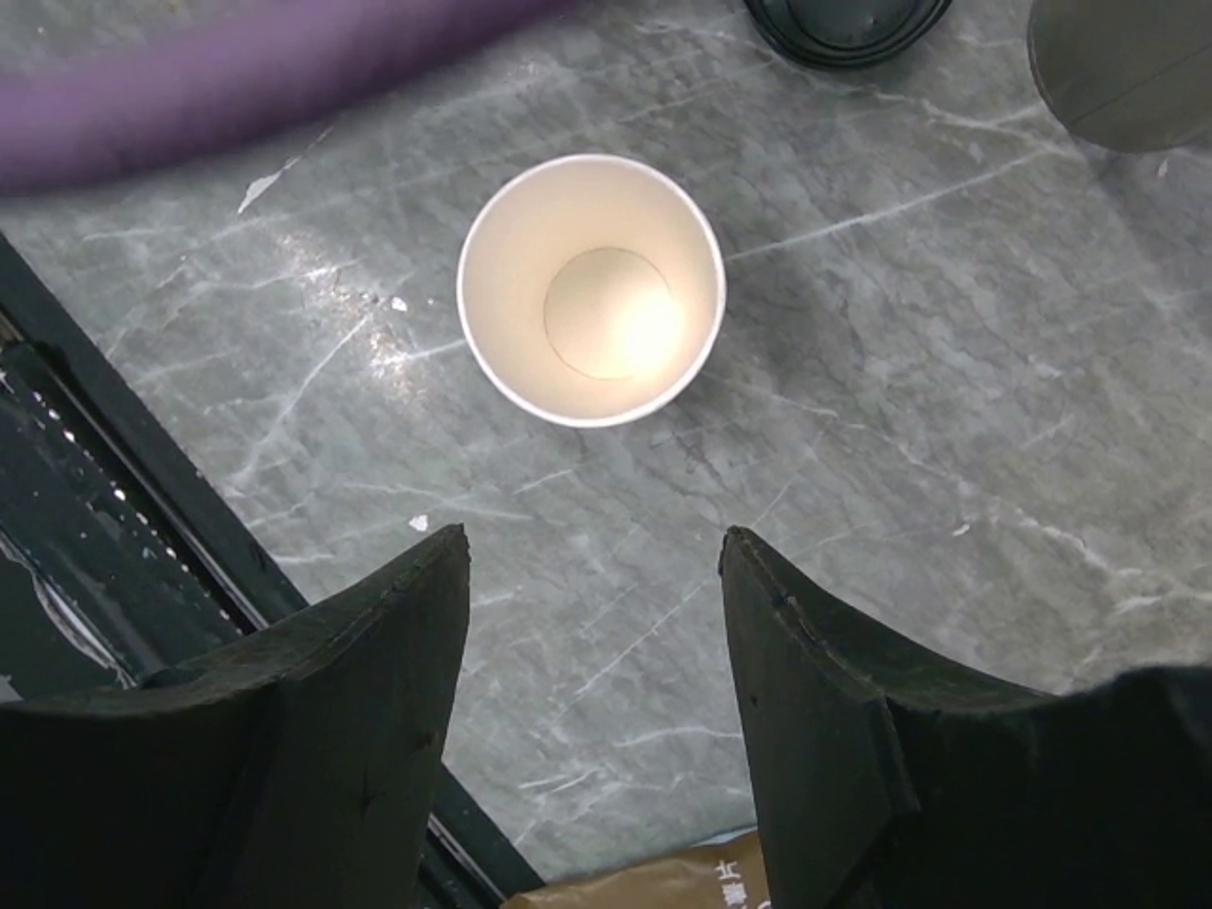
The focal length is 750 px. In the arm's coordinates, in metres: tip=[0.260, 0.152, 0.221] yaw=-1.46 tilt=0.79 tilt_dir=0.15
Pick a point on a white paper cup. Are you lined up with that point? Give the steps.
White paper cup: pixel (591, 266)
Spot straight below the gripper: (634, 449)
Offset right in the picture ≈ -0.020 m
Offset up in the picture ≈ 0.086 m
Picture right, in the arm's axes = (cos(yaw), sin(yaw)) = (cos(-1.46), sin(-1.46)) = (0.111, -0.994)
Picture up, in the arm's axes = (-sin(yaw), cos(yaw)) = (0.994, 0.111)
Move = offset right * picture right + offset up * picture up = -0.020 * (0.111, -0.994) + 0.086 * (0.994, 0.111) = (0.083, 0.029) m
New position = tip + move = (0.260, 0.152) + (0.083, 0.029) = (0.343, 0.181) m
Distance to move = sqrt(0.083^2 + 0.029^2) = 0.088 m
Lined up (within 0.02 m)? 0.088 >= 0.02, so no
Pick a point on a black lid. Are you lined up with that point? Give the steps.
Black lid: pixel (815, 33)
Spot straight below the gripper: (634, 449)
Offset right in the picture ≈ 0.081 m
Offset up in the picture ≈ 0.185 m
Picture right, in the arm's axes = (cos(yaw), sin(yaw)) = (cos(-1.46), sin(-1.46)) = (0.111, -0.994)
Picture up, in the arm's axes = (-sin(yaw), cos(yaw)) = (0.994, 0.111)
Move = offset right * picture right + offset up * picture up = 0.081 * (0.111, -0.994) + 0.185 * (0.994, 0.111) = (0.193, -0.060) m
New position = tip + move = (0.260, 0.152) + (0.193, -0.060) = (0.453, 0.092) m
Distance to move = sqrt(0.193^2 + (-0.060)^2) = 0.202 m
Lined up (within 0.02 m)? 0.202 >= 0.02, so no
